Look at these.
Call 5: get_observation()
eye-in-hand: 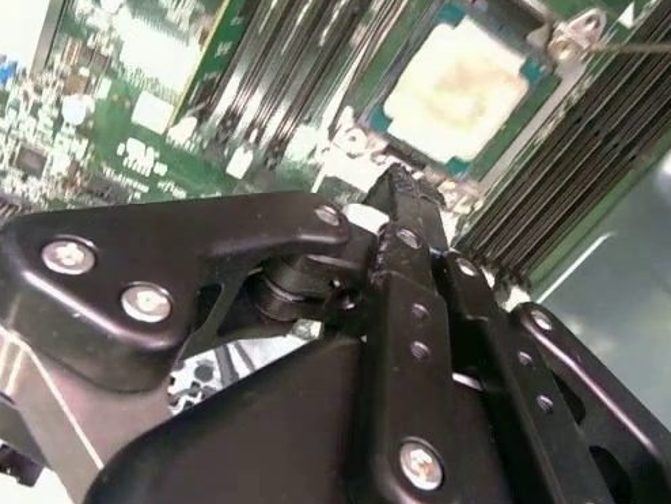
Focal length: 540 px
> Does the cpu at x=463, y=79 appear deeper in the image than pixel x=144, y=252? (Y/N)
Y
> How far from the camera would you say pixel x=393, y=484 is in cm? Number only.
5.8
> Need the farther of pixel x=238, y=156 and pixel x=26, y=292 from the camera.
pixel x=238, y=156
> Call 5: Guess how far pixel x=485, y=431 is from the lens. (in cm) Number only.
8.3
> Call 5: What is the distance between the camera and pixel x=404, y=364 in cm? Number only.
7.7
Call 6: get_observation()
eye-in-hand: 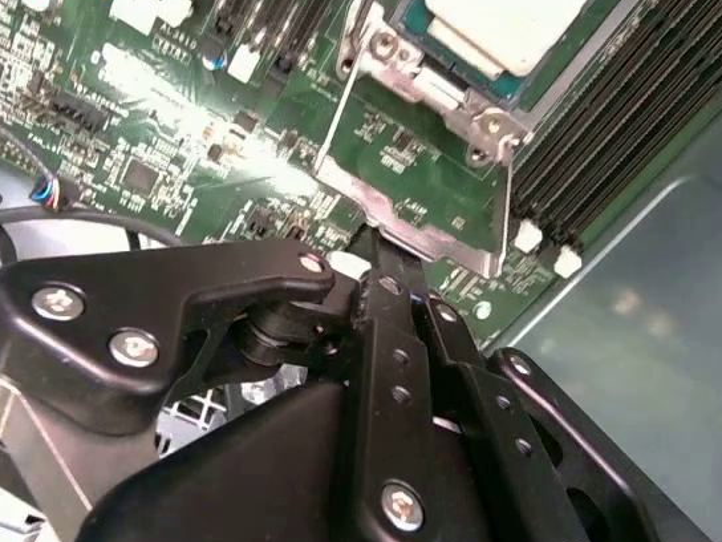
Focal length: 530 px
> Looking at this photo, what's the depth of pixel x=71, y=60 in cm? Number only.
17.1
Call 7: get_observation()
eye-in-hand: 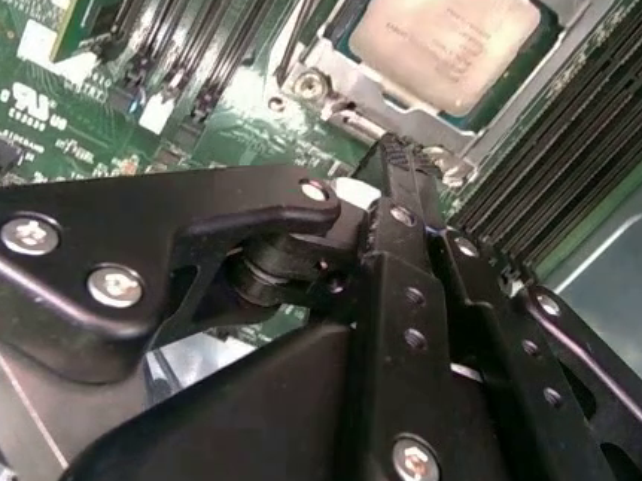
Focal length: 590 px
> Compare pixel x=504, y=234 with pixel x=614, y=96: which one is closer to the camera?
pixel x=614, y=96
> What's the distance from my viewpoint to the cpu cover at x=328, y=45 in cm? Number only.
16.5
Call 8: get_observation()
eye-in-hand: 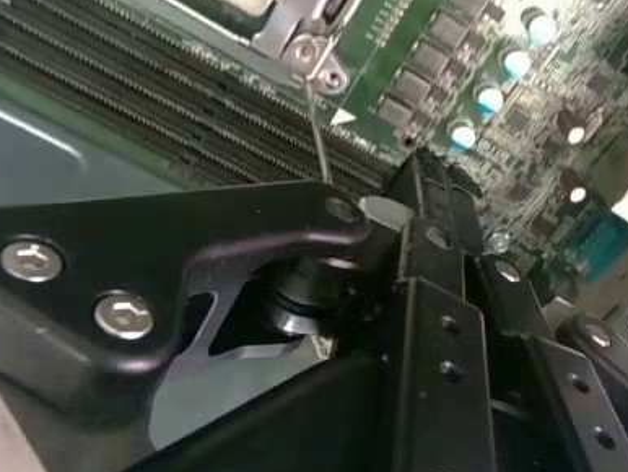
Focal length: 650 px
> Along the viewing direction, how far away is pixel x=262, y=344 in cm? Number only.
10.7
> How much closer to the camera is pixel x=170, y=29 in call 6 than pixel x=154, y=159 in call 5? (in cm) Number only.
5.5
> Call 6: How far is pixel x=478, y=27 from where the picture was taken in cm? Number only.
16.4
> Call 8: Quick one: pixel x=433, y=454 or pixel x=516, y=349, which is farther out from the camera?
pixel x=516, y=349
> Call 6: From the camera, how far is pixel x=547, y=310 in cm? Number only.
22.2
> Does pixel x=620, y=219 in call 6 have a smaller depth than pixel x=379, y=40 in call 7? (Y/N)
N
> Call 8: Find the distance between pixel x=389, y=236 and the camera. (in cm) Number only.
12.0
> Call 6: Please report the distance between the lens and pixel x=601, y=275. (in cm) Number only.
20.5
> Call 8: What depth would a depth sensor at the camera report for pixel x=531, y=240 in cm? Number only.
23.0
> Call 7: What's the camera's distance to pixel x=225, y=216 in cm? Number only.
9.4
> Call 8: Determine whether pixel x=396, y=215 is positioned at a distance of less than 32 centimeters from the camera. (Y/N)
Y
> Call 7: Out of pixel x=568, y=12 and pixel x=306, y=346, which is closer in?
pixel x=306, y=346
